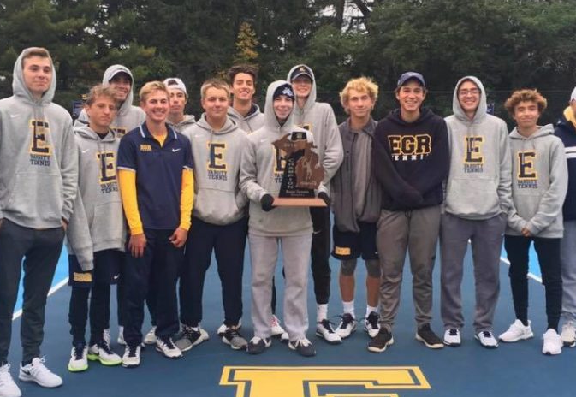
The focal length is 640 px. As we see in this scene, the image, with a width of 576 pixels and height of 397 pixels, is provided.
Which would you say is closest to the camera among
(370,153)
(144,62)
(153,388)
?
(153,388)

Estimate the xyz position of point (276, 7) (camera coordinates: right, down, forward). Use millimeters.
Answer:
(-505, -8610, 29066)

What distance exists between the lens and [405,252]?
195 inches

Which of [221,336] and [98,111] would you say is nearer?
[98,111]

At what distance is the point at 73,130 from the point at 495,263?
127 inches

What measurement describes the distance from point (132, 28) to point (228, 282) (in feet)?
79.8

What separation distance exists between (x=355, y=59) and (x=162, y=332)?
2311cm

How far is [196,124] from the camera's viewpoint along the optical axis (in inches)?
191

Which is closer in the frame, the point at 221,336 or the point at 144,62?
the point at 221,336

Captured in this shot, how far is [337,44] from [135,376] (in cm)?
2388

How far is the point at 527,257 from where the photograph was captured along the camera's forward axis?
16.5ft

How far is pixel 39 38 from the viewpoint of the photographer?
77.3ft

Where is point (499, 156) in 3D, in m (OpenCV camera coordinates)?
(1.59, -0.32, 4.87)

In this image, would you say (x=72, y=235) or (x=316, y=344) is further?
(x=316, y=344)

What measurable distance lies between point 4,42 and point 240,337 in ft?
72.2

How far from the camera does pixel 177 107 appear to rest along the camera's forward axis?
5.36 m

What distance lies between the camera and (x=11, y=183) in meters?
3.86

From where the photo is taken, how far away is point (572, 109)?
196 inches

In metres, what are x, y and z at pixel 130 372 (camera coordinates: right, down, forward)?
(-1.09, 1.21, 4.42)

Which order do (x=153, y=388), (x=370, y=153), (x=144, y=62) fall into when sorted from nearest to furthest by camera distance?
(x=153, y=388), (x=370, y=153), (x=144, y=62)

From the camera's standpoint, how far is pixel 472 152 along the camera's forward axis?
4.84m

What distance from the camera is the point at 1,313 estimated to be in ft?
13.0

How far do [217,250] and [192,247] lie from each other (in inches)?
7.4
